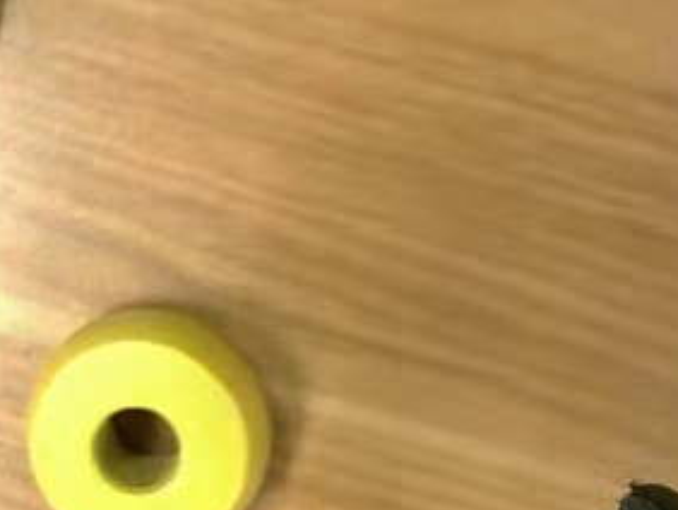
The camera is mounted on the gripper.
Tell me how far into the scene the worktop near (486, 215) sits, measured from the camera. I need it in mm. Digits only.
195
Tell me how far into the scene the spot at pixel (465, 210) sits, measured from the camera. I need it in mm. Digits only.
195
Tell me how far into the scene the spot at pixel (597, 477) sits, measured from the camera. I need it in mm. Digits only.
204
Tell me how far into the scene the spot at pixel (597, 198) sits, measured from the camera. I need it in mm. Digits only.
196
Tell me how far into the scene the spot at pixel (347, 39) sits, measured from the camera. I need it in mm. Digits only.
189
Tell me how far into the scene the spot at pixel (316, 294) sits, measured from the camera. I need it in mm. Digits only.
197
